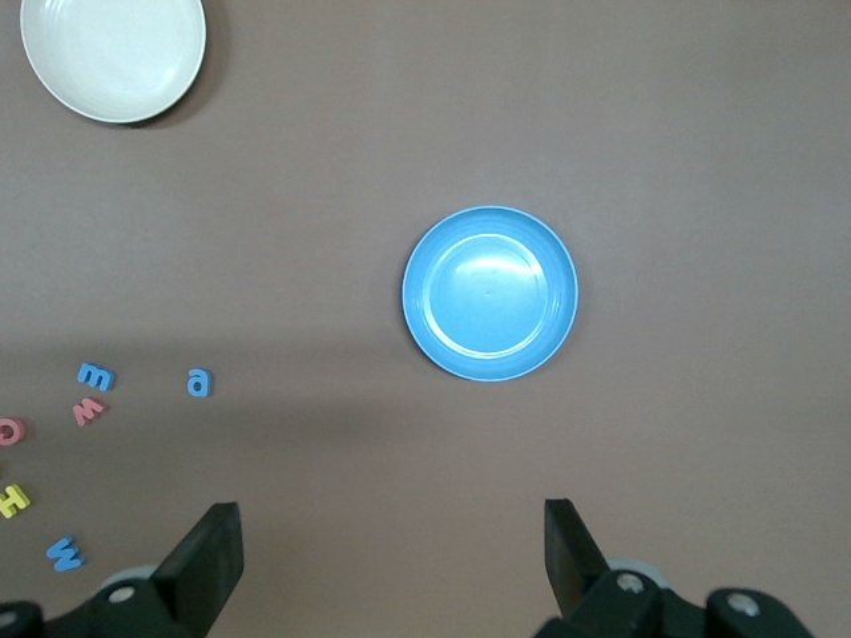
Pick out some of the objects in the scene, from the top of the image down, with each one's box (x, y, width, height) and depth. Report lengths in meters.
- white plate: [20, 0, 186, 124], 0.577 m
- blue plate: [403, 206, 175, 175], 0.595 m
- blue letter: [77, 363, 37, 28], 0.600 m
- blue letter: [187, 368, 26, 29], 0.605 m
- blue letter: [47, 536, 38, 36], 0.621 m

